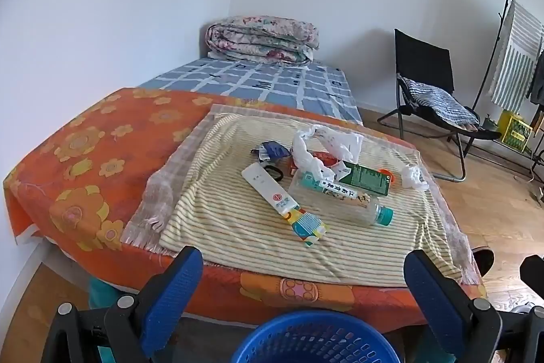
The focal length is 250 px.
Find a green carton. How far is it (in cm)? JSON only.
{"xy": [367, 178], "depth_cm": 43.8}
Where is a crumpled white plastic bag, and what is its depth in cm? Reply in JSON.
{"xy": [341, 144], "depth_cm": 50.0}
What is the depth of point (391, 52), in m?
1.751
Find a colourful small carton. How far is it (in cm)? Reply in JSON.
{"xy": [306, 228], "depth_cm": 37.4}
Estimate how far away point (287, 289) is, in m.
0.311
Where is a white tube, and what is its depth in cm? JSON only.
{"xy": [266, 192], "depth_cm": 42.7}
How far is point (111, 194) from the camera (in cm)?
36.4
